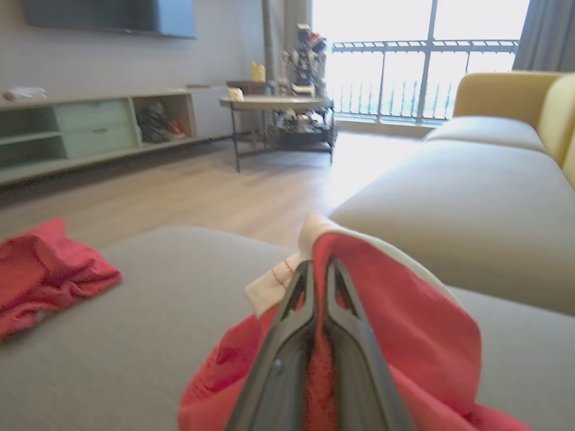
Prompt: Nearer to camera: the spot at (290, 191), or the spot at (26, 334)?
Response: the spot at (26, 334)

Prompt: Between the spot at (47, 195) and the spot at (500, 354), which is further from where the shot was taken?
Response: the spot at (47, 195)

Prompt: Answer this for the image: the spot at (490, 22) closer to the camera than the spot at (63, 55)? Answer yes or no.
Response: no

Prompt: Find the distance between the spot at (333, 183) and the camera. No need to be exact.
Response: 7 ft

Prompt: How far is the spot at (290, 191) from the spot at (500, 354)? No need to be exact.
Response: 6 ft

